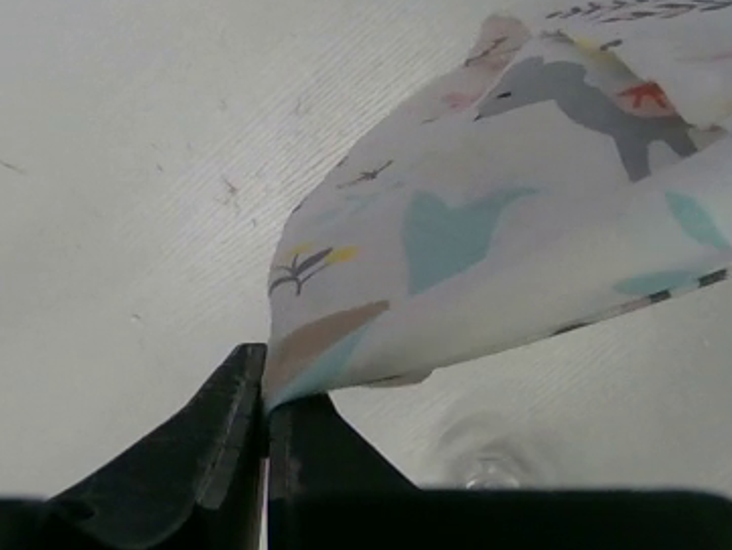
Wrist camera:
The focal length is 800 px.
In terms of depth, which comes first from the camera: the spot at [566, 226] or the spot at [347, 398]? spot at [566, 226]
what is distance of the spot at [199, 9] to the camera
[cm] 43.7
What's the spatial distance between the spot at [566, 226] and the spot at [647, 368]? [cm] 36.6
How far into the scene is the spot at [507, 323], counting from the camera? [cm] 11.8
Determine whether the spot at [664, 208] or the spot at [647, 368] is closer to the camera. spot at [664, 208]
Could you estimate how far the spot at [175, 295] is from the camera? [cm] 46.3
